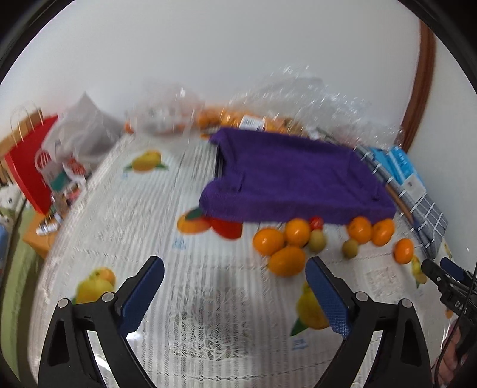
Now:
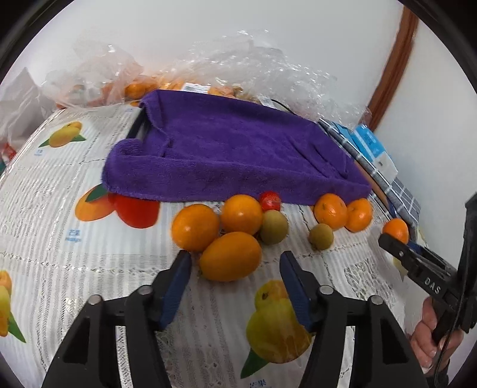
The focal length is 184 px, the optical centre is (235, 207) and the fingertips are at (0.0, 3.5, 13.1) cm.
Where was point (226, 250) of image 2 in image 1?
[287, 254]
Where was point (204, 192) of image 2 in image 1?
[272, 216]
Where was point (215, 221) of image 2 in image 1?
[280, 237]
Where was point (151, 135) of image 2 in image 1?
[227, 171]
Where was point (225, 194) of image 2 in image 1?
[286, 218]
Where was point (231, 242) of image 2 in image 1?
[290, 250]
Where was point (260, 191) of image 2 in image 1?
[309, 215]
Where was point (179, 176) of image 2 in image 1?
[256, 207]
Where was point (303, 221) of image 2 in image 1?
[338, 237]
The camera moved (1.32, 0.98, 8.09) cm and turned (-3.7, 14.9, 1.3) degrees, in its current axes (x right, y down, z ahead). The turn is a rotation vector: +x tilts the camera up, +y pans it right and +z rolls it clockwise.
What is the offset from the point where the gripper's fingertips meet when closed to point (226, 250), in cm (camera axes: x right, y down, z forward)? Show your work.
Same point in image 1: (287, 254)
Lens distortion: too large to triangulate
Estimated depth ≈ 10.8 cm
Right of the camera = (x - centre x) · depth / focal length = (226 - 235) · 10.8 / 184 = -0.5 cm
Down from the camera = (y - centre y) · depth / focal length = (250 - 207) · 10.8 / 184 = 2.5 cm
From the fingertips = (right, down, depth) - fingertips = (-0.5, 2.5, 10.8) - (0.0, 3.5, 13.1) = (-0.5, -1.0, -2.3) cm
Between the fingers? maybe
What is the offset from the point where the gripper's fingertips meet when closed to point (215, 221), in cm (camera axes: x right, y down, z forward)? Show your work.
Same point in image 1: (280, 237)
Lens distortion: too large to triangulate
Estimated depth ≈ 12.4 cm
Right of the camera = (x - centre x) · depth / focal length = (215 - 235) · 12.4 / 184 = -1.3 cm
Down from the camera = (y - centre y) · depth / focal length = (221 - 207) · 12.4 / 184 = 0.9 cm
From the fingertips = (right, down, depth) - fingertips = (-1.3, 0.9, 12.4) - (0.0, 3.5, 13.1) = (-1.3, -2.6, -0.7) cm
Between the fingers? no
